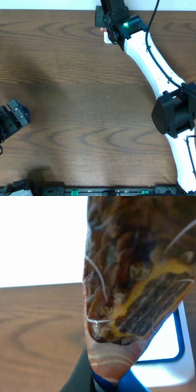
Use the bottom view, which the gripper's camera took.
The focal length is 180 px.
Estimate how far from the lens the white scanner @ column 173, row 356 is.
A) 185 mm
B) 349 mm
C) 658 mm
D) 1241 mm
A
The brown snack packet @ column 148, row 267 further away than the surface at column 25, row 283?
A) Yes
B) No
B
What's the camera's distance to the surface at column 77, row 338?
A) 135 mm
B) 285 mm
B
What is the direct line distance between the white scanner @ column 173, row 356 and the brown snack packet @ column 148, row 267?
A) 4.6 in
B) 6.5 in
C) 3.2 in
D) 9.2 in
B
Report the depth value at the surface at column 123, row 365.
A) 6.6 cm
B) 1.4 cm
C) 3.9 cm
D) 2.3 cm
A
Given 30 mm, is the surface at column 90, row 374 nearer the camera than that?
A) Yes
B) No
B
